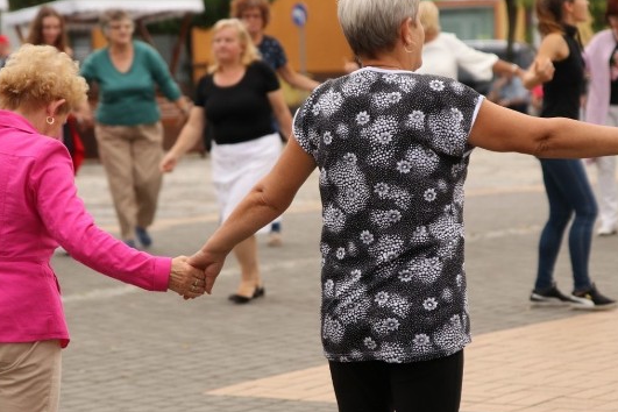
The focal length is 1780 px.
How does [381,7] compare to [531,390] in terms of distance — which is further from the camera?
[531,390]

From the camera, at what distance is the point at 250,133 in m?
11.4

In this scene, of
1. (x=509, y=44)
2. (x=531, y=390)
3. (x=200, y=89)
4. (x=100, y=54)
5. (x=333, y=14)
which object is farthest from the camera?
(x=333, y=14)

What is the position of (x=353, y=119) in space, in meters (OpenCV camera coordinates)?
(0.11, -0.22, 4.41)

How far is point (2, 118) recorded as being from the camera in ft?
15.9

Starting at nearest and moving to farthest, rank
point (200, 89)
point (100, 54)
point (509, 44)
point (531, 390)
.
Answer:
point (531, 390) → point (200, 89) → point (100, 54) → point (509, 44)

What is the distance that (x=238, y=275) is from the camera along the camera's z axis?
12.9 m

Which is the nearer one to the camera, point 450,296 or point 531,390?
point 450,296

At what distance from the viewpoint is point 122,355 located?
30.9 ft

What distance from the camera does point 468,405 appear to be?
25.0ft

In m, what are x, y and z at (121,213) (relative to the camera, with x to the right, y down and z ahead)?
(-1.49, 0.06, 14.20)

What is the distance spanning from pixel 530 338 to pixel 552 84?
1.79 m

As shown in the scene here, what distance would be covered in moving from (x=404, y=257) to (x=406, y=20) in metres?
0.60

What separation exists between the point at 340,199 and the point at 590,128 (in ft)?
2.17

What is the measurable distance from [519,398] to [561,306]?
9.67 feet

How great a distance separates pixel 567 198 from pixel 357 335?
6.01 metres

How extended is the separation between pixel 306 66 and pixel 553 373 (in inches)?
2026

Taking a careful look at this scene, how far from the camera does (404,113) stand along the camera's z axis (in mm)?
4363

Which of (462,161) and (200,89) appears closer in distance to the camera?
(462,161)

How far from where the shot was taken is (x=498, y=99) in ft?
108

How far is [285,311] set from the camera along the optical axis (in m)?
10.9

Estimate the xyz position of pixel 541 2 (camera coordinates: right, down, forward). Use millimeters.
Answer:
(1381, -1205, 10521)

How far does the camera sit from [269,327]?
10219 mm
